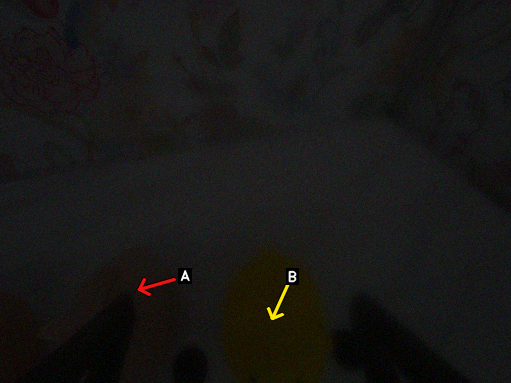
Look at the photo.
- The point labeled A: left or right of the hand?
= left
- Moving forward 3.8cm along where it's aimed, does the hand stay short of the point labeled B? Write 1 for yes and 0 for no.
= 1
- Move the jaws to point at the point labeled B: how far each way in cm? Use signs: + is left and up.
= -2.3, -8.5
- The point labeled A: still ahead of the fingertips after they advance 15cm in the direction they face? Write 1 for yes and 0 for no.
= 0
